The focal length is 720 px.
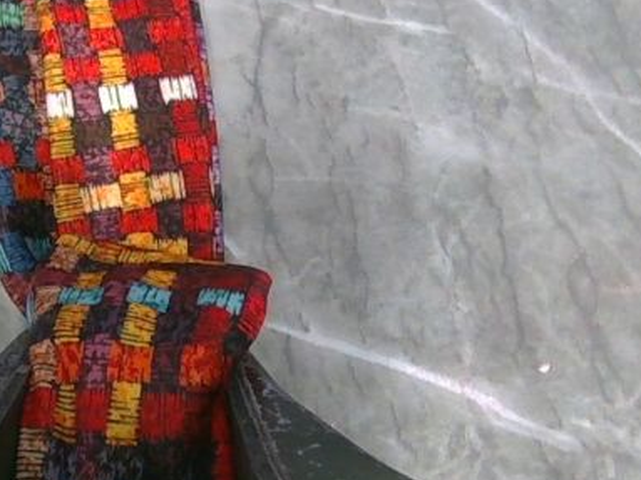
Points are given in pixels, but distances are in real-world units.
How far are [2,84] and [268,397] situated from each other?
99 millimetres

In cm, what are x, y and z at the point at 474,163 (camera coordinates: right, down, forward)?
(3.3, -1.7, 17.0)

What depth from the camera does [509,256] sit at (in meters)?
0.17

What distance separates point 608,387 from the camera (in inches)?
6.37

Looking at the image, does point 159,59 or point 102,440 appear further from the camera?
point 159,59

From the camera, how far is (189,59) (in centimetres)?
16.1

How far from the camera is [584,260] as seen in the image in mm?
168

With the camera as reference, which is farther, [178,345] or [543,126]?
[543,126]

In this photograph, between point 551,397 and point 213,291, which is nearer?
point 213,291

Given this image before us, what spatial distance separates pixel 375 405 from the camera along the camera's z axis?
0.507ft

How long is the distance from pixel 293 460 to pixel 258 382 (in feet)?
0.10

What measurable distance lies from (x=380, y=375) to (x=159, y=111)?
0.07 meters

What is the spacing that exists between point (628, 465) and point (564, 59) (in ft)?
0.29

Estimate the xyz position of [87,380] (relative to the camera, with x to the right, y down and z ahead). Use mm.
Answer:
(-38, 23, 112)

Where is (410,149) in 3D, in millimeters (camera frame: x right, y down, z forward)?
(19, -20, 169)

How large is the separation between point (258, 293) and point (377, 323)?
0.04 meters

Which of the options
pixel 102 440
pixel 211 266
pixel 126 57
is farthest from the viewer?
pixel 126 57

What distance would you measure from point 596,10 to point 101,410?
14.4 centimetres

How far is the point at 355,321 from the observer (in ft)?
0.52

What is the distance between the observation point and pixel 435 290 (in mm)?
162

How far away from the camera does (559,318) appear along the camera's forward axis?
0.16m

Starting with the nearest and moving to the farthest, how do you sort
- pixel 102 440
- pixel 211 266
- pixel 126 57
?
pixel 102 440
pixel 211 266
pixel 126 57

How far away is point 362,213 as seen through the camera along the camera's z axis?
0.16m
